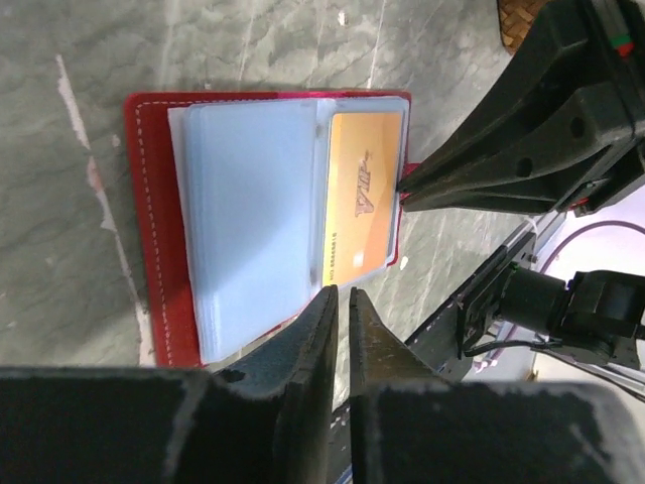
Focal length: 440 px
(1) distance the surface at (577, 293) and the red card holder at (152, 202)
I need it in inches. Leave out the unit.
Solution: 15.8
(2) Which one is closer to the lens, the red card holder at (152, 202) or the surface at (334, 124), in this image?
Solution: red card holder at (152, 202)
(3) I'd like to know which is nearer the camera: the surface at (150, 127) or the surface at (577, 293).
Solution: surface at (150, 127)
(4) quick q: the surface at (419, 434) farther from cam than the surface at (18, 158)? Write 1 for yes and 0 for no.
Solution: 0
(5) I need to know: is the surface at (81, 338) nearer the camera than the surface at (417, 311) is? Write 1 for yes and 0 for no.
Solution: 1
